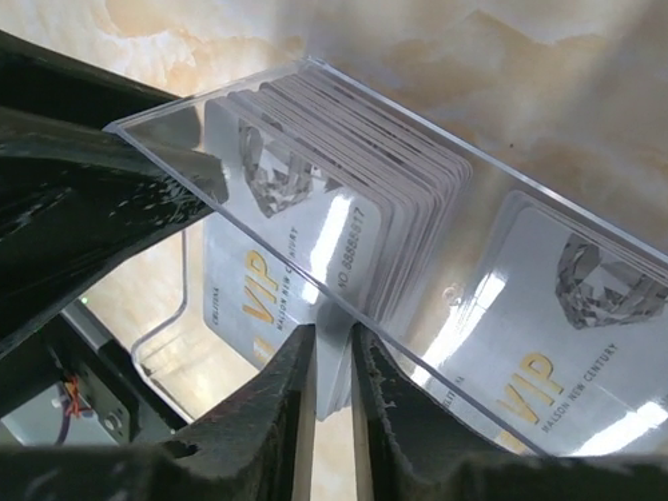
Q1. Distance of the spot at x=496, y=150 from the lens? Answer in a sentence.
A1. Relative to the camera, the spot at x=496, y=150 sits at a depth of 13.5 cm.

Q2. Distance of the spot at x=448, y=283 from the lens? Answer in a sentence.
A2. Relative to the camera, the spot at x=448, y=283 sits at a depth of 16.5 cm.

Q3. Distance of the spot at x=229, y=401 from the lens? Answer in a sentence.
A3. Relative to the camera, the spot at x=229, y=401 sits at a depth of 9.4 cm.

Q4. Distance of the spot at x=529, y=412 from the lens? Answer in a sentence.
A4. Relative to the camera, the spot at x=529, y=412 sits at a depth of 15.7 cm.

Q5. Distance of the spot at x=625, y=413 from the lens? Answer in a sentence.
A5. Relative to the camera, the spot at x=625, y=413 sits at a depth of 13.6 cm.

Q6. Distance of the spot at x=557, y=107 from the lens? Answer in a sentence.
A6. Relative to the camera, the spot at x=557, y=107 sits at a depth of 12.0 cm.

